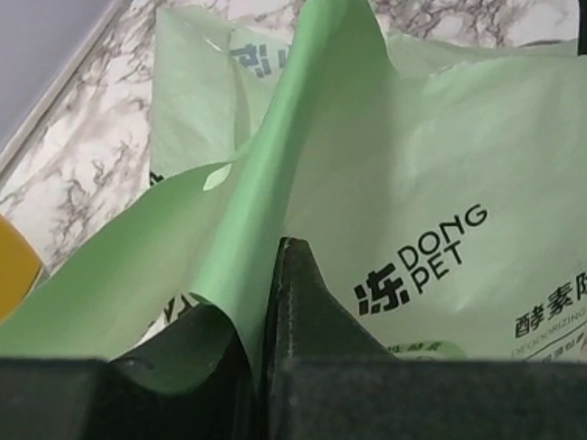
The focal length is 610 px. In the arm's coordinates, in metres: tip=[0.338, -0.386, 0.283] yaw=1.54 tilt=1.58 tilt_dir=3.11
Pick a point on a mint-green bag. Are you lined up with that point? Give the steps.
Mint-green bag: pixel (436, 169)
Spot straight below the gripper: (275, 254)
Error right in the picture ≈ 0.042 m
Error up in the picture ≈ 0.032 m
Picture right, in the arm's axes = (cos(yaw), sin(yaw)) = (cos(1.54), sin(1.54)) = (0.031, 1.000)
Picture up, in the arm's axes = (-sin(yaw), cos(yaw)) = (-1.000, 0.031)
Move = error right × picture right + error up × picture up = 0.042 × (0.031, 1.000) + 0.032 × (-1.000, 0.031) = (-0.031, 0.043) m
New position = tip + move = (0.338, -0.386) + (-0.031, 0.043) = (0.307, -0.343) m
Distance to move = √((-0.031)² + 0.043²) = 0.053 m
Lined up (within 0.02 m)? 0.053 ≥ 0.02, so no
